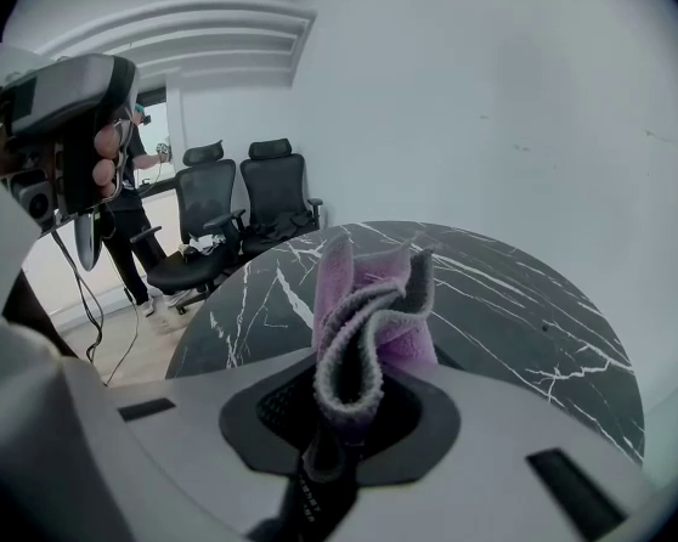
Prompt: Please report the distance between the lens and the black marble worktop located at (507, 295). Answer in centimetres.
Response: 26.6 cm

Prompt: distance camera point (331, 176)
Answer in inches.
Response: 44.2 in

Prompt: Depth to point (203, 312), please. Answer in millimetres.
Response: 261 mm

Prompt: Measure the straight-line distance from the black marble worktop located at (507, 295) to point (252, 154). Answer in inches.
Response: 65.3 in

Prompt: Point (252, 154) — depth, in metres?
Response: 1.202 m

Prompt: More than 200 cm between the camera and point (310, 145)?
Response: no

